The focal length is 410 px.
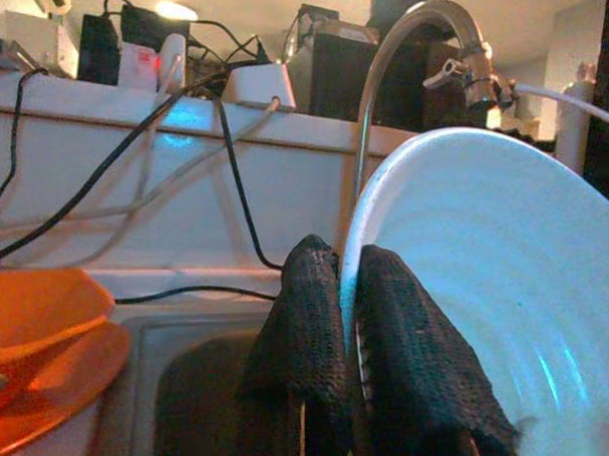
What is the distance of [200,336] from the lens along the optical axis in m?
0.423

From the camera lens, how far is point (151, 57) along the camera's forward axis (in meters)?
0.510

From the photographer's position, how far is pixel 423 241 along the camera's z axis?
160mm

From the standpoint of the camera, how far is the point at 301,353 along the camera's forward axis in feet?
0.201

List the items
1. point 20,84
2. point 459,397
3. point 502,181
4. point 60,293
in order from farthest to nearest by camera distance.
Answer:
1. point 20,84
2. point 60,293
3. point 502,181
4. point 459,397

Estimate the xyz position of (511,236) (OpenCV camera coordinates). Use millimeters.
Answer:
(86, 4, 168)

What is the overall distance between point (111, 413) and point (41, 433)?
0.048 meters

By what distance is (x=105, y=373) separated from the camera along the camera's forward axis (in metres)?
0.297

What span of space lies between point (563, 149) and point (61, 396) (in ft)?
2.175

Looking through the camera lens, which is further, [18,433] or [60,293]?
[60,293]

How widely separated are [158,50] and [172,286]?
296 mm

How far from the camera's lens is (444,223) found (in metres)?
0.161

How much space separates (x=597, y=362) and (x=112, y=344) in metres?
0.331

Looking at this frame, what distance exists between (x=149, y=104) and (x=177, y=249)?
0.174m

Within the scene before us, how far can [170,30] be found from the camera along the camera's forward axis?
0.509 metres

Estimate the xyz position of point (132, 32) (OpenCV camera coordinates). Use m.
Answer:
(-0.214, -0.243, 0.508)

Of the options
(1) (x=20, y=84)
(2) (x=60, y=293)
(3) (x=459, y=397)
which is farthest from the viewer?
(1) (x=20, y=84)

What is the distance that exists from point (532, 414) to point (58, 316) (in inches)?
12.92

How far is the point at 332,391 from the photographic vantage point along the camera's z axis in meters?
0.057

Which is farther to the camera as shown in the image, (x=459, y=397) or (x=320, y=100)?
(x=320, y=100)

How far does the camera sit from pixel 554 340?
165mm

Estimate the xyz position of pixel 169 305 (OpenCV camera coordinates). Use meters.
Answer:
(-0.164, 0.094, 0.490)

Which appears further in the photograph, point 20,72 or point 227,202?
point 227,202
